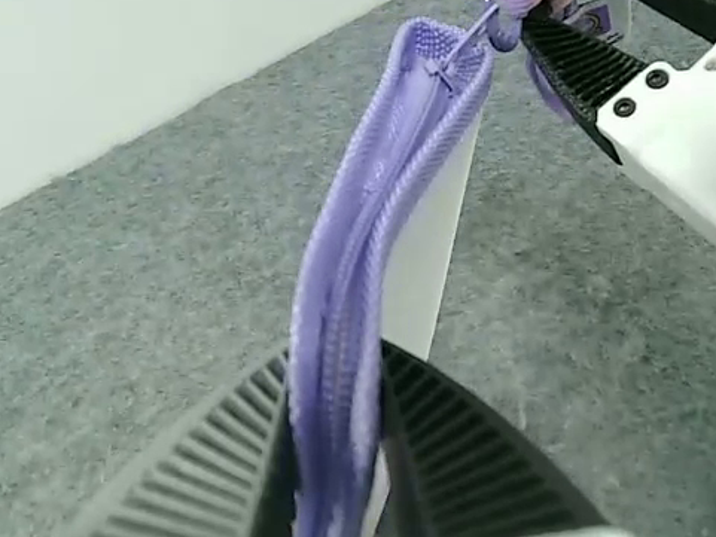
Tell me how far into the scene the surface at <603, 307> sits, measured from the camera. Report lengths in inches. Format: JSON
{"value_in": 14.5}

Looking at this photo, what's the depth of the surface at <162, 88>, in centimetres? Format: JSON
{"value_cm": 51.5}

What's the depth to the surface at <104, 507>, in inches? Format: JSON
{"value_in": 3.5}

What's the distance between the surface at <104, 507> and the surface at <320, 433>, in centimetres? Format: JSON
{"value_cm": 4.1}

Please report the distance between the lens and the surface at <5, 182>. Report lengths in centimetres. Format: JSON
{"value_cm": 47.0}

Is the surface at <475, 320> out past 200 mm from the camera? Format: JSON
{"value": true}

